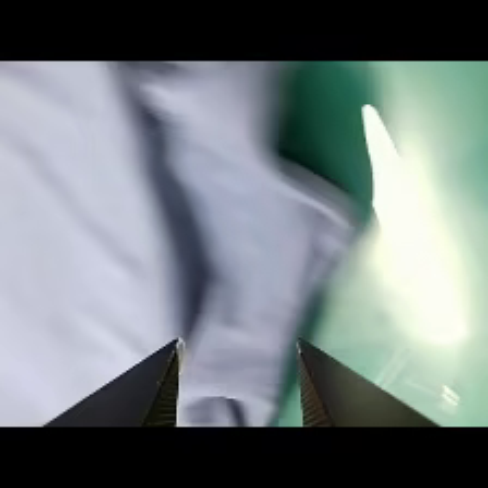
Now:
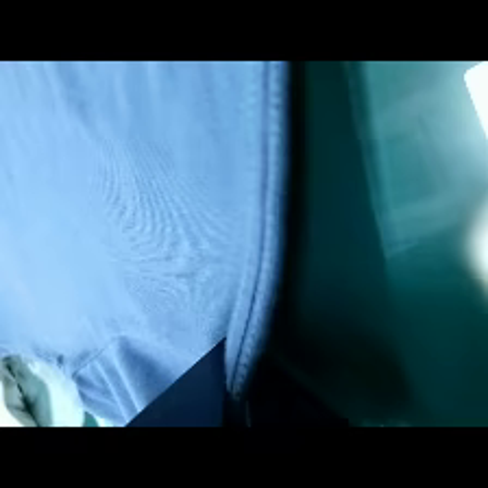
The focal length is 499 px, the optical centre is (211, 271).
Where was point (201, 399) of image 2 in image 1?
on the gripper
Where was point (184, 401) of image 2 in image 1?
on the gripper
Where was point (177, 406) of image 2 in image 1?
on the gripper
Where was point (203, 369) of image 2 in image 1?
on the gripper
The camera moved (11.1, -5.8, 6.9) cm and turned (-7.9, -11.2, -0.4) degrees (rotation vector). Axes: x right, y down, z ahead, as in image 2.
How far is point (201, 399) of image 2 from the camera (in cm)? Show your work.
Same point in image 1: it moves with the camera, so can't triangulate
Depth ≈ 11.9 cm
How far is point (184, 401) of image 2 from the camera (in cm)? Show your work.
Same point in image 1: it moves with the camera, so can't triangulate
Depth ≈ 11.7 cm
